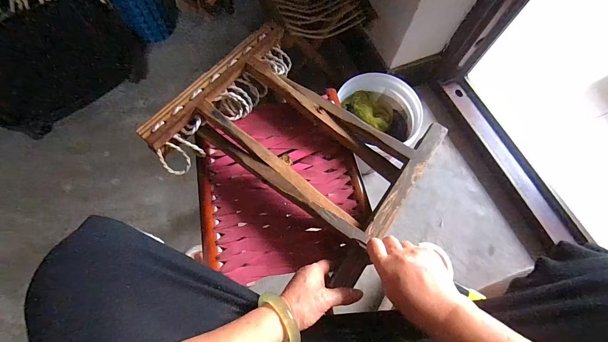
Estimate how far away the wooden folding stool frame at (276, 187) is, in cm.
48.0
